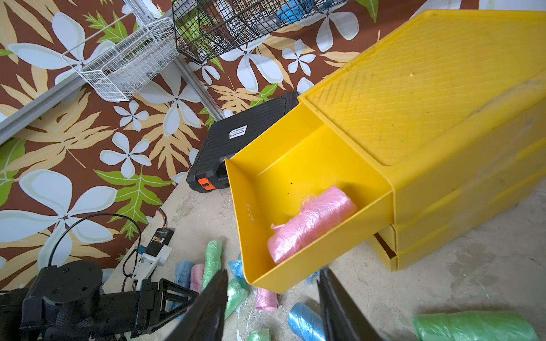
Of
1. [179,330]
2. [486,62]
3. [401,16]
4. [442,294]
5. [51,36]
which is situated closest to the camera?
[179,330]

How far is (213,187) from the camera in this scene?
23.35 inches

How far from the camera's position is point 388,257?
249 mm

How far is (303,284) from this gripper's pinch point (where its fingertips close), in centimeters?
28.8

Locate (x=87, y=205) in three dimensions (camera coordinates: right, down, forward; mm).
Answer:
(-570, 101, 591)

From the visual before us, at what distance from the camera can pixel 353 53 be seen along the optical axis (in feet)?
1.525

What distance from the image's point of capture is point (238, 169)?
0.316 metres

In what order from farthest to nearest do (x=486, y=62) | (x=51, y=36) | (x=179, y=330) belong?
(x=51, y=36) > (x=486, y=62) > (x=179, y=330)

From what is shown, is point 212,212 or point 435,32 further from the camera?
point 212,212

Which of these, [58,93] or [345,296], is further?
[58,93]

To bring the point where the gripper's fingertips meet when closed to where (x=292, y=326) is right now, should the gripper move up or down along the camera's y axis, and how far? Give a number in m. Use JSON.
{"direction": "down", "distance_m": 0.167}

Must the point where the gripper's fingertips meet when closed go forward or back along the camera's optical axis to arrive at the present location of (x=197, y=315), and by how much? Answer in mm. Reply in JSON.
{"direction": "back", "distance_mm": 30}

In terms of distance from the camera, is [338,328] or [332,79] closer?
[338,328]

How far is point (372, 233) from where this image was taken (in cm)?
18.5

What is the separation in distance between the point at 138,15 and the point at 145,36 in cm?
7.4

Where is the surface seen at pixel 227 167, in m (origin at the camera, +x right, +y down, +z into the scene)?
(-0.066, -0.004, 0.287)

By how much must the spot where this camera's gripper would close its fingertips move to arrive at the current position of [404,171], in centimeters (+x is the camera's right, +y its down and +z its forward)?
(10.0, -5.0, 5.0)

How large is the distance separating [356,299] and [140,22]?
3.100 feet

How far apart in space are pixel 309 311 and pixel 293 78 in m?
0.558

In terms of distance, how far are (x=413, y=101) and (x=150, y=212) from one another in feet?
2.773

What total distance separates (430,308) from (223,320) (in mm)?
307

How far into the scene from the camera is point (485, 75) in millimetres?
164

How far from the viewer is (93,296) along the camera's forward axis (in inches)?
10.37

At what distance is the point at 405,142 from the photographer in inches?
6.39

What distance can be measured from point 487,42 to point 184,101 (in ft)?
2.819

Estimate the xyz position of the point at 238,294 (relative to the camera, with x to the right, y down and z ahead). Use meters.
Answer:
(-0.062, 0.215, 0.354)

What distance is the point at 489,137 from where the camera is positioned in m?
0.144
